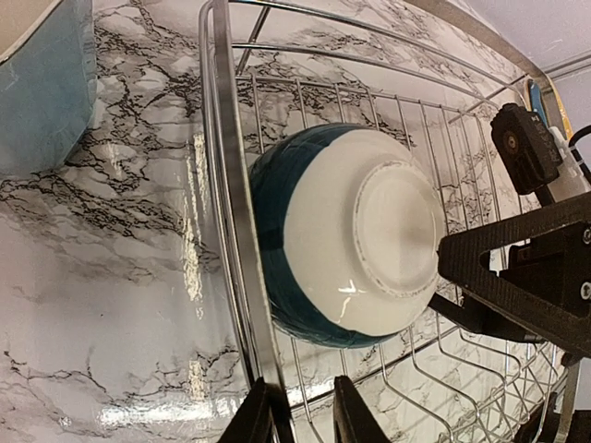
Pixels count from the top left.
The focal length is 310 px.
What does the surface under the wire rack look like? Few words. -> White marble-look countertop with dark veins
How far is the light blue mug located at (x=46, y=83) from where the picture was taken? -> 6.6 centimetres
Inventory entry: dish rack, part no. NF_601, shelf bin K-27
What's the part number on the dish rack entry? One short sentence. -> The part number is NF_601.
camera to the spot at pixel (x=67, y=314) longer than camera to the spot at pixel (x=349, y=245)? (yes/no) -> Yes
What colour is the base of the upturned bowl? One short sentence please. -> The base of the bowl is white.
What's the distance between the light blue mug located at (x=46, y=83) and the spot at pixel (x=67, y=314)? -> 12.1 centimetres
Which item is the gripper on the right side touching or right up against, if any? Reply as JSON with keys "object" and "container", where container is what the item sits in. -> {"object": "bowl", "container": "metal wire rack"}
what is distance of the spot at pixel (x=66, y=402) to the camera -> 12.2 centimetres
